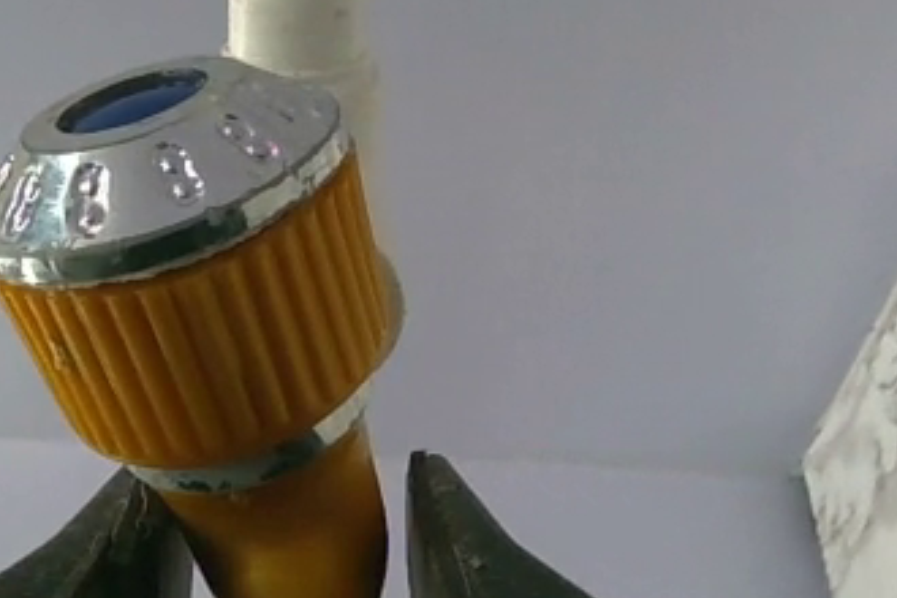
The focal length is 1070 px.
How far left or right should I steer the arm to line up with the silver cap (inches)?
Approximately 0.4 inches left.
